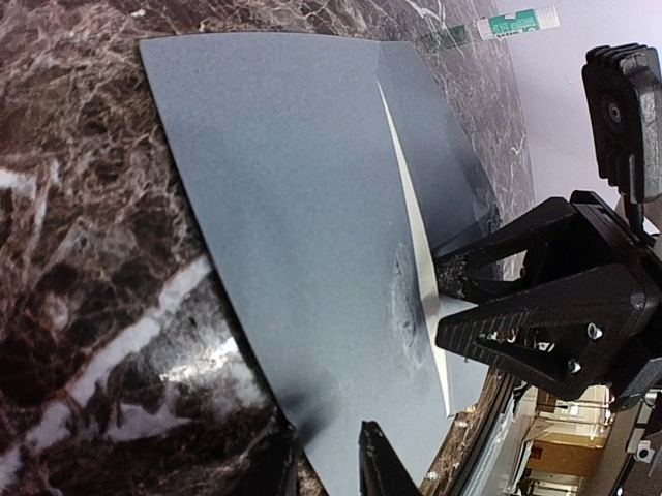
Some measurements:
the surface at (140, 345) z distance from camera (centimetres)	6.4
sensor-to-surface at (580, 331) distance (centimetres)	11.6
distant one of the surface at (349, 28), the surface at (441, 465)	surface at (441, 465)
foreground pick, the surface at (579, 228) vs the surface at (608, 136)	surface at (608, 136)
